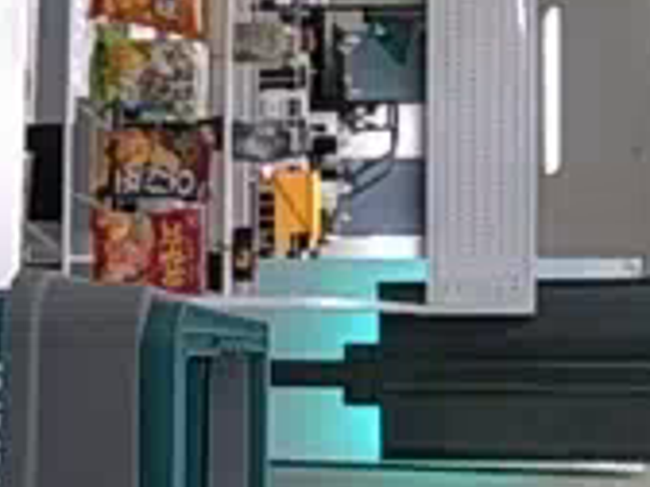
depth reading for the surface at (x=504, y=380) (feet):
4.9
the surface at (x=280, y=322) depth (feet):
7.7
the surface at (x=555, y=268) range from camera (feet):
7.2
